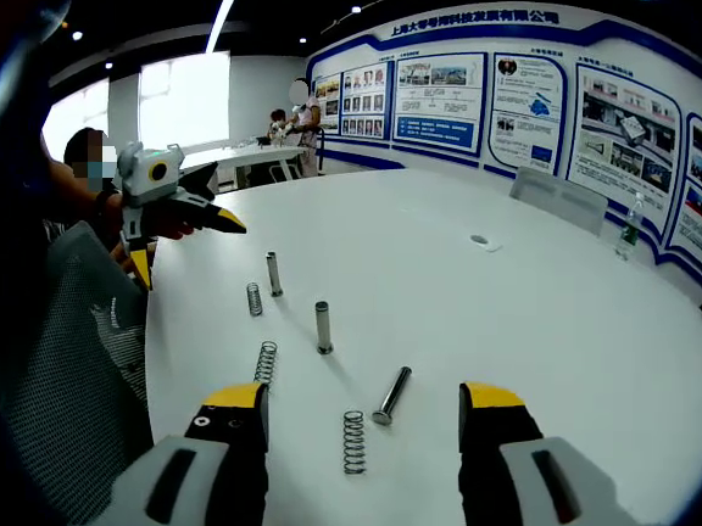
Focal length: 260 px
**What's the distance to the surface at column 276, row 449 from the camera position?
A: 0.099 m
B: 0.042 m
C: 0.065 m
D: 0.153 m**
D

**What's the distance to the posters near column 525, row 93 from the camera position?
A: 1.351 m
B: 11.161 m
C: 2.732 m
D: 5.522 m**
A

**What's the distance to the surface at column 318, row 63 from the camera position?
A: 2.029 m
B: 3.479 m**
B

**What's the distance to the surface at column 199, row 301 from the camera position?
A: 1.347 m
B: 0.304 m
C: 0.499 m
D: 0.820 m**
B

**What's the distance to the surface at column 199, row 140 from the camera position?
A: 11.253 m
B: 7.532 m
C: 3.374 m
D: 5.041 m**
C

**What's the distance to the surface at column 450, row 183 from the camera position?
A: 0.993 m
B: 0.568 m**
A

